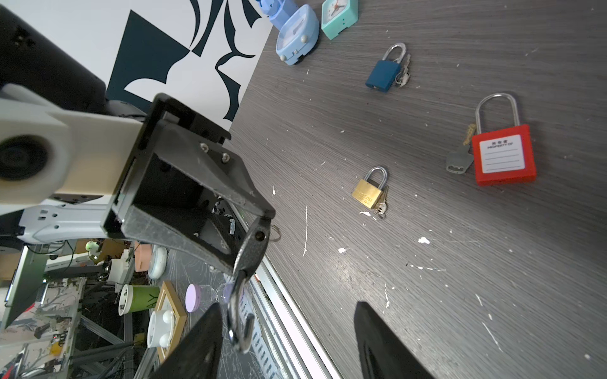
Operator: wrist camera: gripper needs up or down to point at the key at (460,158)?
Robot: Up
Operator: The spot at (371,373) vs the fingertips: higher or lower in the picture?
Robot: Lower
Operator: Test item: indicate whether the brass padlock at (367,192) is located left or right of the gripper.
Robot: Right
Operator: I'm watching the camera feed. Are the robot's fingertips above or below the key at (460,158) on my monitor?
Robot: Below
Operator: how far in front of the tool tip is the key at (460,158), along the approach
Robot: 0.156 meters
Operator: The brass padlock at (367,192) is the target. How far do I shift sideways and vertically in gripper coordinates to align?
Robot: 0.107 meters right, then 0.043 meters down
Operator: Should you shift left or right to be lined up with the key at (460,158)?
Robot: Right
